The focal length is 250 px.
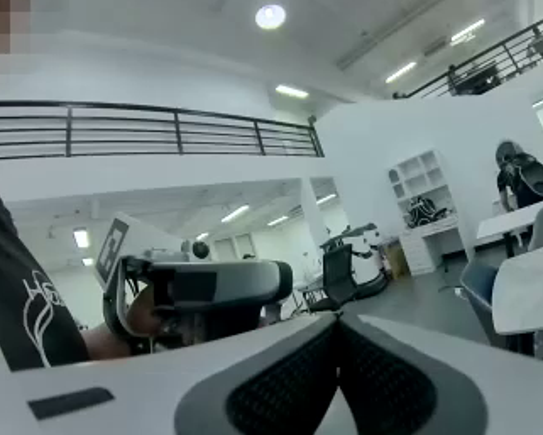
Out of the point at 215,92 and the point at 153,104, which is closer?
the point at 153,104

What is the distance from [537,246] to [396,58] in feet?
26.607

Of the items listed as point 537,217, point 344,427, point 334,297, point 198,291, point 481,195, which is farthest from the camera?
point 481,195

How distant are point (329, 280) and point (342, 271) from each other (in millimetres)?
233

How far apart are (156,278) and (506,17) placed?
10.105 metres

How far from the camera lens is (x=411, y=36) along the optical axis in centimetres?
559.7

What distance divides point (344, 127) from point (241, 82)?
2.296 metres

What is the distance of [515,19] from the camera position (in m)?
4.084

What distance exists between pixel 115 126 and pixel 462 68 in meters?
6.774

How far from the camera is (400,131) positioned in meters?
3.863

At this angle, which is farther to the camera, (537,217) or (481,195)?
(481,195)

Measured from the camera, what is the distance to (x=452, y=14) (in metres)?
4.629

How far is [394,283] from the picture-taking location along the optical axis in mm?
3738

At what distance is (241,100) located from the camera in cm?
476.2

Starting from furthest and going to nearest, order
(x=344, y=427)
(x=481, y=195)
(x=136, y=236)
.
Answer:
(x=481, y=195) → (x=344, y=427) → (x=136, y=236)

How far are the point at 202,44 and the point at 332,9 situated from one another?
121.65 inches

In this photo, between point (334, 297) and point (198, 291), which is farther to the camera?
point (334, 297)

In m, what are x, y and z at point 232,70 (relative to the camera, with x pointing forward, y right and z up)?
(4.705, -0.886, 2.872)

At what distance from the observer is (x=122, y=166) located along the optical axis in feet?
10.204

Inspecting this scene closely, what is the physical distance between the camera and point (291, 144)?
5139mm

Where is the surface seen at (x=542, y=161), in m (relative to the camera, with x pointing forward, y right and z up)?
(2.244, 3.709, 0.715)

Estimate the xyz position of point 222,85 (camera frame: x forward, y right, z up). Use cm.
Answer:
(455.4, -101.3, 244.0)

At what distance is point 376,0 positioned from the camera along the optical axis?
443.7cm
